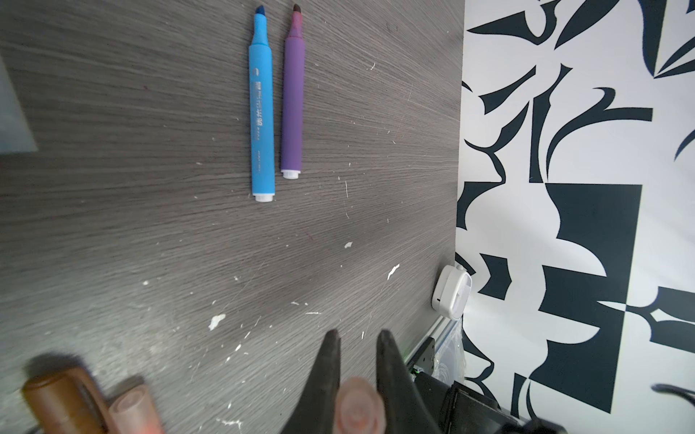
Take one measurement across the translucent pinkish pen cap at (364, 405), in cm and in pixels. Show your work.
Actual size: about 1.2 cm
Opposite edges: (335, 405), (383, 405)
Size in pixels = 383 - 335 = 48 px
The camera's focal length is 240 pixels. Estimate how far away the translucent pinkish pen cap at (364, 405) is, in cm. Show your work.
Distance = focal length * actual size / size in pixels = 240 * 1.2 / 48 = 6.0 cm
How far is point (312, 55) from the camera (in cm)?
20.9
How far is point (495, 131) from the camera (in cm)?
54.9
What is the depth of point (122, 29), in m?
0.119
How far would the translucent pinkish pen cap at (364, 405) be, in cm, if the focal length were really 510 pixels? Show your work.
Distance = focal length * actual size / size in pixels = 510 * 1.2 / 48 = 12.8 cm
